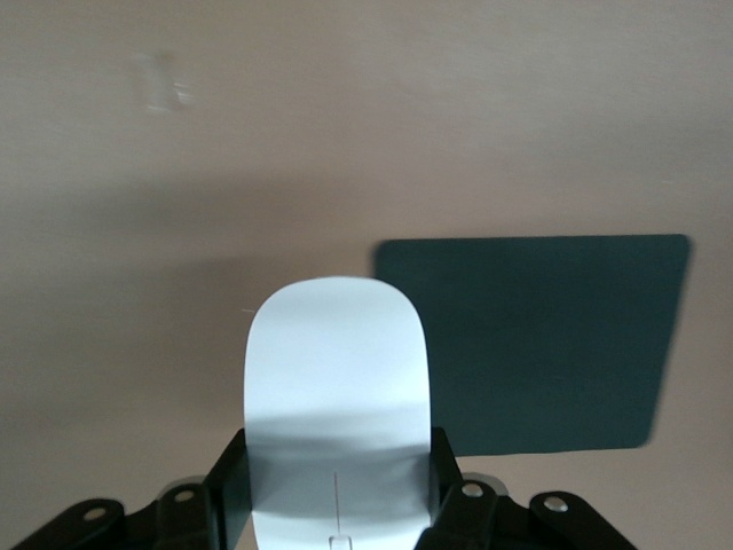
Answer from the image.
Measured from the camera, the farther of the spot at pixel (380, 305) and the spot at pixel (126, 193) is the spot at pixel (126, 193).
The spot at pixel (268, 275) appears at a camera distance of 10.9 inches.
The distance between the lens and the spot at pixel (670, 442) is 13.3 inches.
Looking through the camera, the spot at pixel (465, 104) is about 9.8 inches away.
